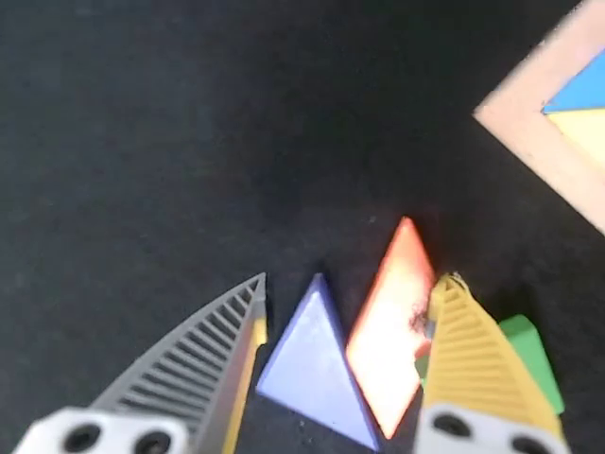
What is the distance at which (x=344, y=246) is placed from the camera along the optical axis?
0.425 ft

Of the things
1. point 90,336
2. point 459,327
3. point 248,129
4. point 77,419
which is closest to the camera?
point 77,419

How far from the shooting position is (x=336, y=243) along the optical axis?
0.426ft

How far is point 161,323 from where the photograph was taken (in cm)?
15.1

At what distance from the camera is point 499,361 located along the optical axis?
91mm

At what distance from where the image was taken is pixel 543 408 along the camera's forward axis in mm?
79

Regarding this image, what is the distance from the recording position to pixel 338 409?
13.6 cm

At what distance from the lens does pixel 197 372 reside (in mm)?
91

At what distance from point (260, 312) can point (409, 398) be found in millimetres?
55

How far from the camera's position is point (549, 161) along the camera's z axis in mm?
111

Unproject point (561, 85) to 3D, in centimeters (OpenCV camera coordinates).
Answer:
(6.5, -3.3, 10.5)

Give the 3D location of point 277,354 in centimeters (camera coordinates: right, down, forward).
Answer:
(-0.5, 4.2, 13.7)

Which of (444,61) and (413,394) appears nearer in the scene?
(444,61)

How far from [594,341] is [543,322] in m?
0.016

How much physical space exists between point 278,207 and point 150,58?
5.7 cm

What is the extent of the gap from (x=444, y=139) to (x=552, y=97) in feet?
0.086

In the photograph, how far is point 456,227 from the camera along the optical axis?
123 mm

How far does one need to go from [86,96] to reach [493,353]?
0.434ft

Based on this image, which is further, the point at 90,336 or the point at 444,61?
the point at 90,336

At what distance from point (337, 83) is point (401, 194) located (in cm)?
3.6

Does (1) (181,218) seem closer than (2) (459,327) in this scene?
No

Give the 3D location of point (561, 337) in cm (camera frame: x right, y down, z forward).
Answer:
(8.0, 3.4, 12.7)

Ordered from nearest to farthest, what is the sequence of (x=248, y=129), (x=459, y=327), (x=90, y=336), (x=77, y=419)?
(x=77, y=419) < (x=459, y=327) < (x=248, y=129) < (x=90, y=336)
